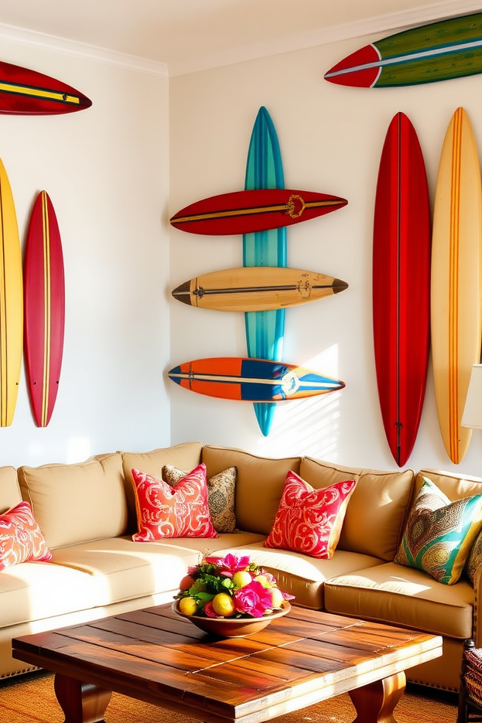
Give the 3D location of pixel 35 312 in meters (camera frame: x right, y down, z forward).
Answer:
(-1.07, -0.26, 5.16)

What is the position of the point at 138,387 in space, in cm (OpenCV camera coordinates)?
(-59, 15, 571)

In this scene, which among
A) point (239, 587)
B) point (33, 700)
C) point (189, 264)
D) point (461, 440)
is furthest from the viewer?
point (189, 264)

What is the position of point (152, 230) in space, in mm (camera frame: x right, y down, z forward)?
(-516, -768, 5813)

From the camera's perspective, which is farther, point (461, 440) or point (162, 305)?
point (162, 305)

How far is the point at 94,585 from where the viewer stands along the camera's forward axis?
4.07m

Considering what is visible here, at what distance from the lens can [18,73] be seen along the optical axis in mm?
5061

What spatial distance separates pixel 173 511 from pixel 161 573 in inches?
18.0

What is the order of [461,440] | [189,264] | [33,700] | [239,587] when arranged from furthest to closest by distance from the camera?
[189,264] > [461,440] > [33,700] > [239,587]

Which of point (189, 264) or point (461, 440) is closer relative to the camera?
point (461, 440)

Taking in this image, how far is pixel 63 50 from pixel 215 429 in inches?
87.6

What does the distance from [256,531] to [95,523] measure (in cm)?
81

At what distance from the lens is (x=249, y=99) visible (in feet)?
18.0

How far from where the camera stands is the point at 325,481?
4648mm

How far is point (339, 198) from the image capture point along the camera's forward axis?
5.14 meters

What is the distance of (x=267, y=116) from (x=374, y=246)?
3.22 feet

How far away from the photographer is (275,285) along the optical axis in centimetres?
538

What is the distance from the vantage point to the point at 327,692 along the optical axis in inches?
113

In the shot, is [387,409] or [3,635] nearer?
[3,635]

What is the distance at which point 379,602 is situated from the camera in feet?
12.6

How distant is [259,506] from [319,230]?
1490 mm

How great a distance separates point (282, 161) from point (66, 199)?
3.89 feet

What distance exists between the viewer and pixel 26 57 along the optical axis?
517cm
